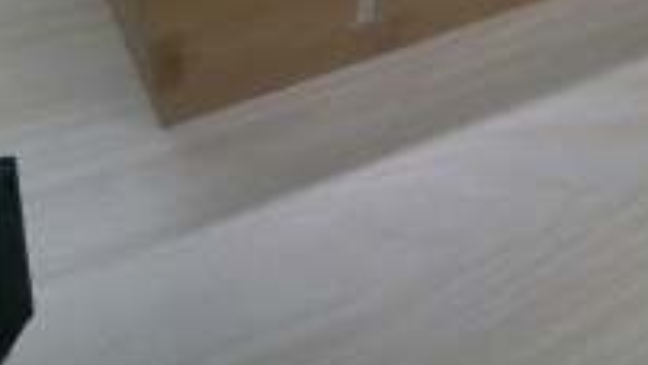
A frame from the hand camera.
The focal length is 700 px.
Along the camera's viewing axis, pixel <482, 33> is twenty-three centimetres out.
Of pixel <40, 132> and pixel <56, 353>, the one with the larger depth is pixel <40, 132>.
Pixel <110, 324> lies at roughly seventeen centimetres from the camera.
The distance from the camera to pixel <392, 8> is twenty centimetres.
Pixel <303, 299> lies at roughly eighteen centimetres from the camera.
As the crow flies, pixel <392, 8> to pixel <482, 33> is four centimetres.
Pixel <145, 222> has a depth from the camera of nineteen centimetres.
